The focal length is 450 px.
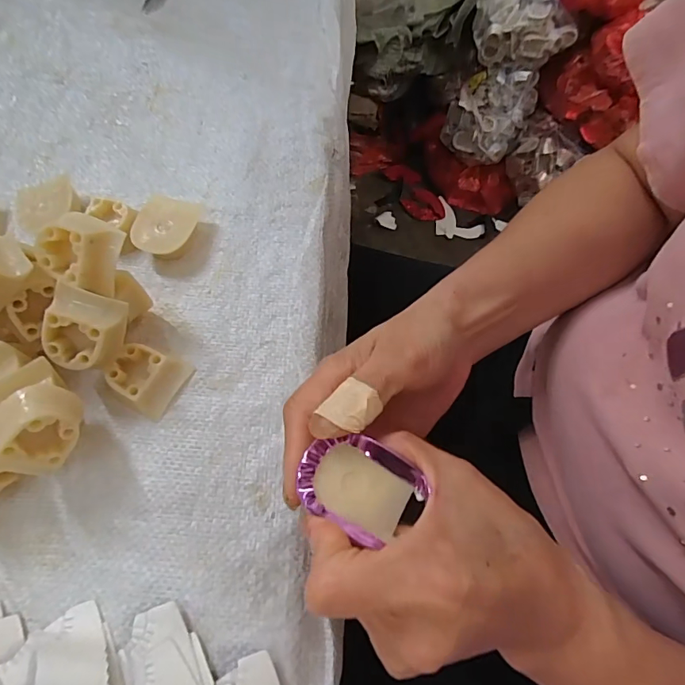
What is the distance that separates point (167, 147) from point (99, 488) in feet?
0.808

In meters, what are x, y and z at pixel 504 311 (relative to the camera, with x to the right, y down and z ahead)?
(0.095, -0.018, 0.265)

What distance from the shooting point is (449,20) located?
1.023 metres

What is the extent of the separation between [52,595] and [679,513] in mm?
303

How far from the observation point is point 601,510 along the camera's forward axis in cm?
25.5

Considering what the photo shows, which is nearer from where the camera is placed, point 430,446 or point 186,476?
point 430,446

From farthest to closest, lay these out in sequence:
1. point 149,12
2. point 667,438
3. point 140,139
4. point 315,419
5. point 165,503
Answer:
point 149,12
point 140,139
point 165,503
point 667,438
point 315,419

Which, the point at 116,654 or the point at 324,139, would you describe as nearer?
the point at 116,654

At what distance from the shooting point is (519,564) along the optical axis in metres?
0.172

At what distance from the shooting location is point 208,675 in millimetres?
213

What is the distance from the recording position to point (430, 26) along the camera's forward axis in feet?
3.326

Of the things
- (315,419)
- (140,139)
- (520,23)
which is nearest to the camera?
(315,419)

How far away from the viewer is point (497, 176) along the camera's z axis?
1.154m

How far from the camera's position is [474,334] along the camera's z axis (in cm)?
25.8

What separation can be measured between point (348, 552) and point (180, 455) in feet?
0.452

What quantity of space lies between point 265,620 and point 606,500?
0.192m

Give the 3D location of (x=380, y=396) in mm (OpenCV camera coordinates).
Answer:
(17, 24, 201)

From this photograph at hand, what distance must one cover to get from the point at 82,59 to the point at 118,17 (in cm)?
5.3

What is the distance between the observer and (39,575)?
233mm

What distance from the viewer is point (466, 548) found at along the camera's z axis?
0.526 ft

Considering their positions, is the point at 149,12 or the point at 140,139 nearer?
the point at 140,139

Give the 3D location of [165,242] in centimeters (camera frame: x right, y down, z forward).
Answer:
(-11.7, -6.6, 29.9)

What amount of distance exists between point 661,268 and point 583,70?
0.988m
